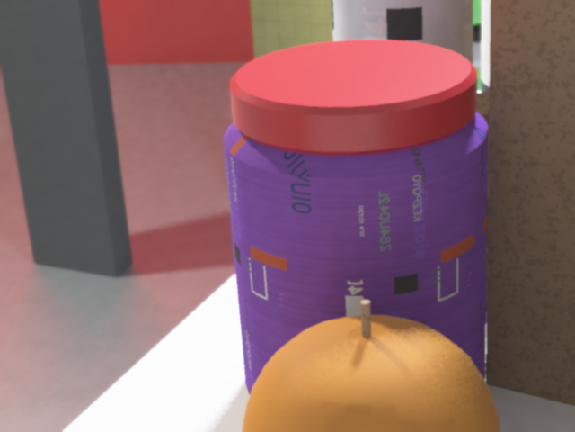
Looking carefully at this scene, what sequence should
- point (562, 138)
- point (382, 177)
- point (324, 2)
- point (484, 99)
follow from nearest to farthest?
point (382, 177) < point (562, 138) < point (484, 99) < point (324, 2)

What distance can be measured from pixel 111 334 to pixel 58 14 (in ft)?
1.975

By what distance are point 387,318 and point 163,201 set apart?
2345 millimetres

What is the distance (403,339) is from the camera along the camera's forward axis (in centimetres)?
29.6

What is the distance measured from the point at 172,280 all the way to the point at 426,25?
5.843 feet

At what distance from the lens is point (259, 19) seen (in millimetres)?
2139

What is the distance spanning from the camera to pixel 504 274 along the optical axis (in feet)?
1.223

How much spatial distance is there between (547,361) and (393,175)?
100mm

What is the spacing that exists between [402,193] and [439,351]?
2.04 inches

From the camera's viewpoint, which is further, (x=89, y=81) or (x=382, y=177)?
(x=89, y=81)

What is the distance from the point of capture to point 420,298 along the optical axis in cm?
34.1

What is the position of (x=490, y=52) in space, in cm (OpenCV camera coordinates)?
(6.3, -5.1, 34.5)

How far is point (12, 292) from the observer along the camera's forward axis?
2238 millimetres

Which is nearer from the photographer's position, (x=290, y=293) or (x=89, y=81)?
(x=290, y=293)

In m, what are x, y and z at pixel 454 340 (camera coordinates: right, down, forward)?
(0.053, 0.040, 0.354)

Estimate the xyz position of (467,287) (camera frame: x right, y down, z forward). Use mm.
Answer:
(57, 23, 353)

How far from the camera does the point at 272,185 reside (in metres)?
0.332

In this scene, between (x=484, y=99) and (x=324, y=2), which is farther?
(x=324, y=2)

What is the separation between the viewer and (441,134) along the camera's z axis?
329mm

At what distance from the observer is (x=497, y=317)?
38.1 cm

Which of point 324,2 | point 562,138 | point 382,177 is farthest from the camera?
point 324,2

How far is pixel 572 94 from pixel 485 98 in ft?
0.489

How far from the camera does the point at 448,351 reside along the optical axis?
298mm
